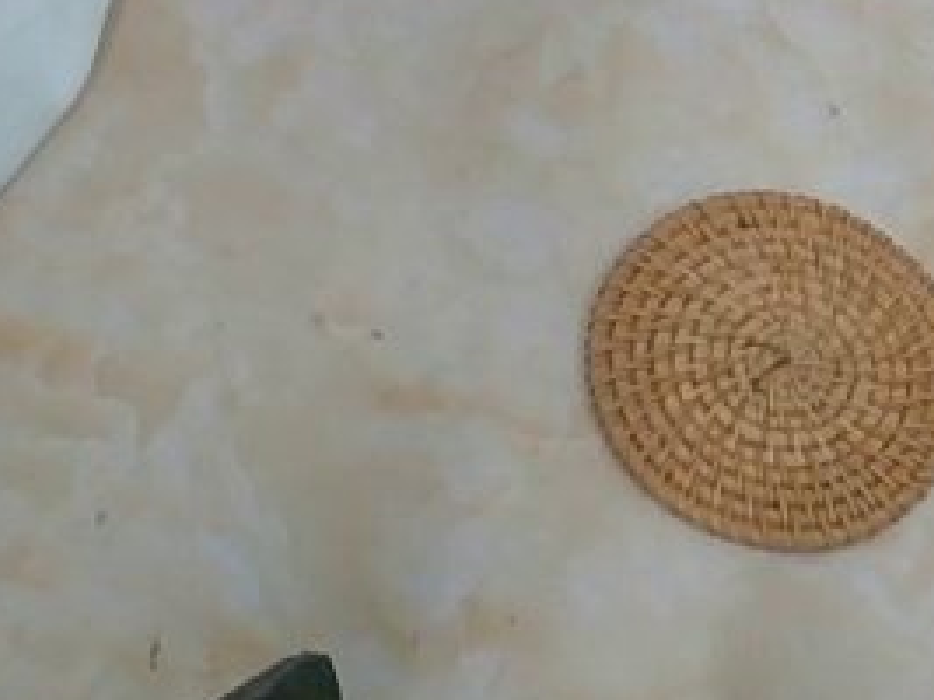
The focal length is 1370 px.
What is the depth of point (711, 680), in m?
0.32
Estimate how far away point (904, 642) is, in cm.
33.1
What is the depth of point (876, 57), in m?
0.39
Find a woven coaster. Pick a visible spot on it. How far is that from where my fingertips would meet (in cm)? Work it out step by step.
Where the fingertips would meet: at (677, 697), depth: about 14.9 cm
Woven coaster: at (778, 362), depth: about 34.5 cm
Ahead = object depth - fingertip depth = 34.5 - 14.9 = 19.6 cm
Right of the fingertips: about 2.7 cm
Down from the fingertips: about -5.9 cm
Straight-line distance = sqrt(ahead^2 + right^2 + down^2) = sqrt(19.6^2 + 2.7^2 + (-5.9)^2) = 20.6 cm
